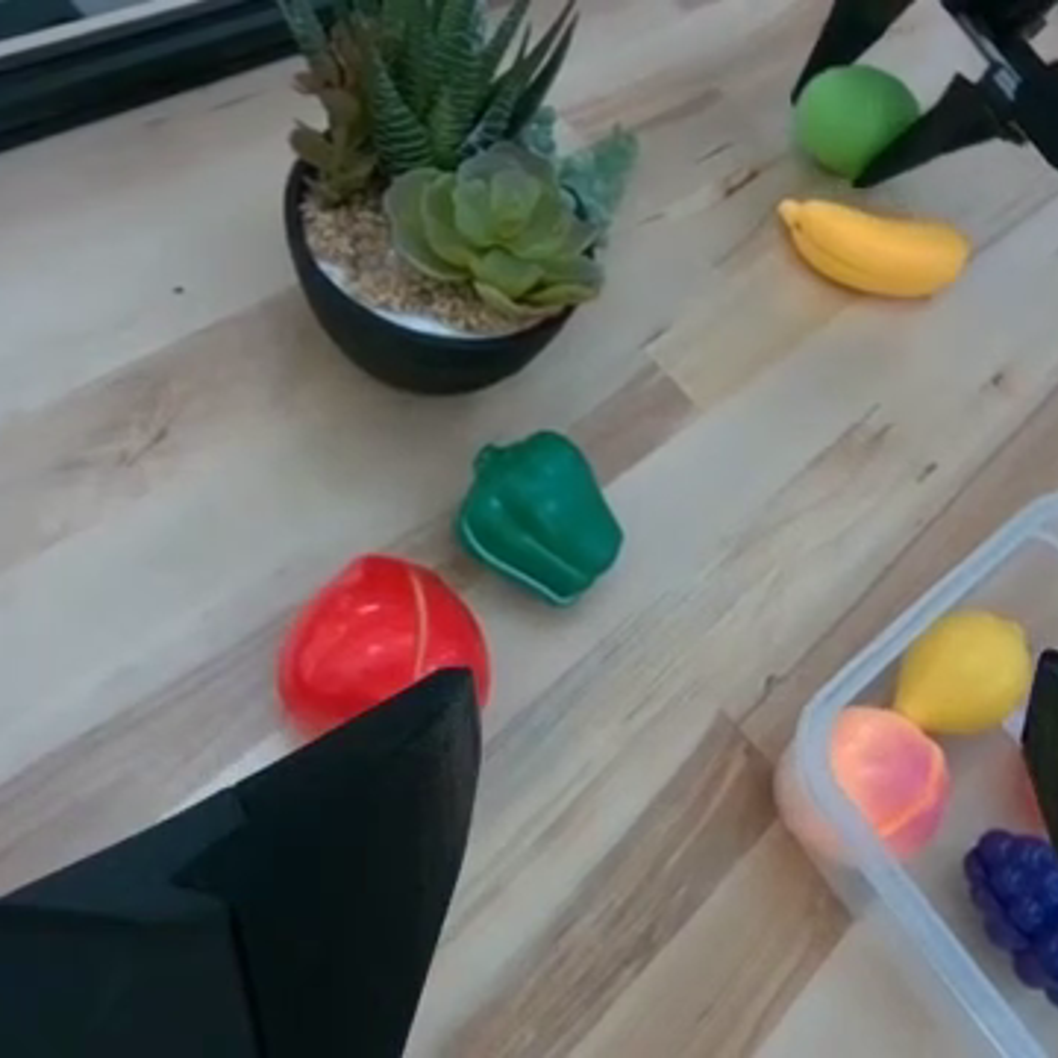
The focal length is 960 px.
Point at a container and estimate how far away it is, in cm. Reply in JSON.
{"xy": [1050, 586], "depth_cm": 42.5}
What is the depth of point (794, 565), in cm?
38.1
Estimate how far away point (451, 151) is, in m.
0.30
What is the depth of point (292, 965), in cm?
6.5
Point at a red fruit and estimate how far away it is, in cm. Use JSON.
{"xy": [386, 630], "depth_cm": 26.4}
